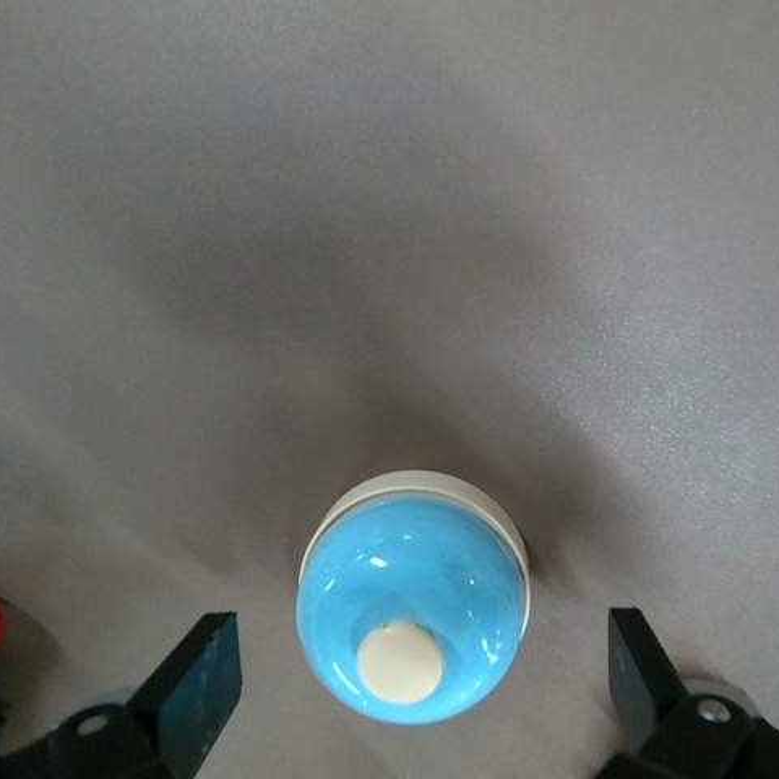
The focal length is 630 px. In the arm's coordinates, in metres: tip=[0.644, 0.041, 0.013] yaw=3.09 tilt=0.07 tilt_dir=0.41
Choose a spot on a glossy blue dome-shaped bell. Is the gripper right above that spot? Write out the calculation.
Glossy blue dome-shaped bell: pixel (414, 609)
Where the gripper would land: (423, 620)
Gap right in the picture ≈ 0.000 m
Gap up in the picture ≈ 0.013 m
Picture right, in the arm's axes = (cos(yaw), sin(yaw)) = (cos(3.09), sin(3.09)) = (-0.999, 0.052)
Picture up, in the arm's axes = (-sin(yaw), cos(yaw)) = (-0.052, -0.999)
Move = gap right * picture right + gap up * picture up = 0.000 * (-0.999, 0.052) + 0.013 * (-0.052, -0.999) = (-0.001, -0.013) m
New position = tip + move = (0.644, 0.041) + (-0.001, -0.013) = (0.643, 0.028) m
Distance to move = sqrt((-0.001)^2 + (-0.013)^2) = 0.013 m
Lined up (within 0.02 m)? 0.013 < 0.02, so yes
